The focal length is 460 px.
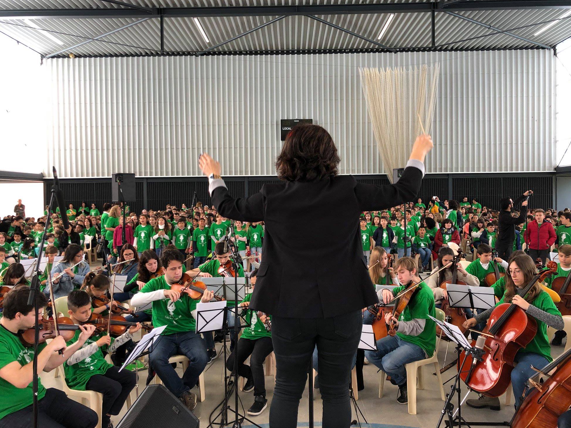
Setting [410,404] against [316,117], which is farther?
[316,117]

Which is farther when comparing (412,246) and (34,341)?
(412,246)

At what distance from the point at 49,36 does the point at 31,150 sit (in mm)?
4722

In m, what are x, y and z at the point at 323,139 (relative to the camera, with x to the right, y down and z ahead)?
(0.16, -0.32, 1.93)

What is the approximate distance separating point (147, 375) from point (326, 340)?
132 inches

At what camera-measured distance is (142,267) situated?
5653 millimetres

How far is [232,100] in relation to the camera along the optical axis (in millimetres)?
19670

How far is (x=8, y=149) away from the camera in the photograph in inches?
678

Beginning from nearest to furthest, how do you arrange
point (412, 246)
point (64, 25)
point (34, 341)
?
1. point (34, 341)
2. point (412, 246)
3. point (64, 25)

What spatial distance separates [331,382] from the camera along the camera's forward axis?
200 cm

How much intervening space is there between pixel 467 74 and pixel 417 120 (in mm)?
3391

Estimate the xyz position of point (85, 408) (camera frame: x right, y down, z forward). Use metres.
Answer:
(-1.39, 1.35, 3.18)

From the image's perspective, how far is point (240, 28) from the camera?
55.5ft

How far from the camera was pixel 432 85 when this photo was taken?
18.8m

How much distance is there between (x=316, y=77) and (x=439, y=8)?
6.22 metres

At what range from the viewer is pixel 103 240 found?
863cm

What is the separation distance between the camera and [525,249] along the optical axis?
411 inches

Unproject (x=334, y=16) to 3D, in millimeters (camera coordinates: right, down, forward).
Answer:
(1690, -6786, 15677)

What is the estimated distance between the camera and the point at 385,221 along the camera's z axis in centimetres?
1085

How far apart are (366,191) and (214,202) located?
0.66 metres

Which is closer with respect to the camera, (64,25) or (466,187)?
(64,25)

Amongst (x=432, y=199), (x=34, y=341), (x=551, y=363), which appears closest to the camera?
(x=34, y=341)

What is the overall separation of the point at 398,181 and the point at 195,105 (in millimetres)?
18777
